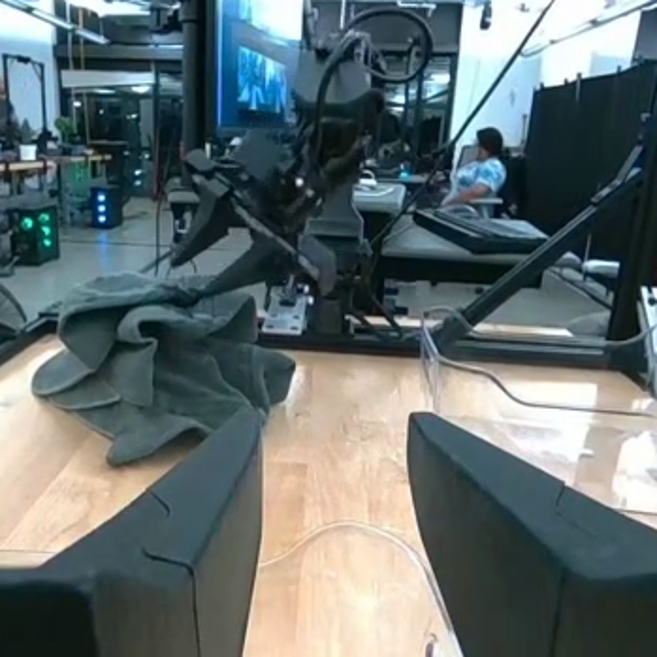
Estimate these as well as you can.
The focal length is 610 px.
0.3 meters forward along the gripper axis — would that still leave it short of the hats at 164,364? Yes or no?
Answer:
Yes
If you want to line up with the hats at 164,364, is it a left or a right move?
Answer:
Left, no doubt.
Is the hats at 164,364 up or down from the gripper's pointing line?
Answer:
Move down.
